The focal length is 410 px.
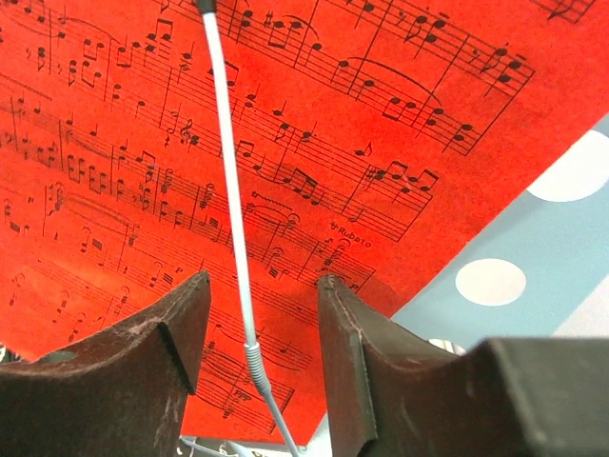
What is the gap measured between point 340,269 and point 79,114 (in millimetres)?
115

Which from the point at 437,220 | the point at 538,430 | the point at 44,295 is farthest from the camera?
the point at 44,295

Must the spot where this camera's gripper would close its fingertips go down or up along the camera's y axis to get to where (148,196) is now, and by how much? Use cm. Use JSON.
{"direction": "up", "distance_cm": 3.2}

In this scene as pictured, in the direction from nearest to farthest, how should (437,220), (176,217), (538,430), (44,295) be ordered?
(538,430), (437,220), (176,217), (44,295)

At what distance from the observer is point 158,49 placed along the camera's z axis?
0.136m

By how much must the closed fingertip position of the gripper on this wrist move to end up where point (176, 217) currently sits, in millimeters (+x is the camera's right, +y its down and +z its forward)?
(-34, -23, 11)

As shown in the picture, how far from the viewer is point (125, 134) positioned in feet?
0.500

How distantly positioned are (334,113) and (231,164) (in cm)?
3.7

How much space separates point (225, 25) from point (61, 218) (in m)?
0.114

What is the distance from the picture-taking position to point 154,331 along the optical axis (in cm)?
8.7

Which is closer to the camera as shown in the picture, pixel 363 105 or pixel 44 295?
pixel 363 105

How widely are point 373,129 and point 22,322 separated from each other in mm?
198

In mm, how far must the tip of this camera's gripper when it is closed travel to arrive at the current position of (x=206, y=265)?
25

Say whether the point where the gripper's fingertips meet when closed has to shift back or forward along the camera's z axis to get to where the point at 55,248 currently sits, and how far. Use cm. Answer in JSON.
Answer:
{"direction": "forward", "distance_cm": 3.6}

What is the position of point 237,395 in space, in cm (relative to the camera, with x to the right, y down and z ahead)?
(-2.9, 7.1, 17.4)

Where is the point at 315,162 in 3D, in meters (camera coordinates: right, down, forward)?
(0.003, -0.022, 0.138)

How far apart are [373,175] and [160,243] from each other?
0.088 meters

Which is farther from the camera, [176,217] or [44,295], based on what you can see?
[44,295]

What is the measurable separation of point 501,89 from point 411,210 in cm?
4.4

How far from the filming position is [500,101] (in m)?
0.119

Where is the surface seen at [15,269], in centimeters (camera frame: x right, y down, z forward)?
(-14.2, 2.0, 19.3)

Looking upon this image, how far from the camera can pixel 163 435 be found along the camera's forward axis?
0.084 metres

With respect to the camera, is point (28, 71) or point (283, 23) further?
point (28, 71)

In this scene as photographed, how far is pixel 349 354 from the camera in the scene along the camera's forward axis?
0.080 m

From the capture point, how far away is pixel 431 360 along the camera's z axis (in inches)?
2.86

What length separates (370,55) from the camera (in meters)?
0.122

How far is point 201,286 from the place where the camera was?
0.422ft
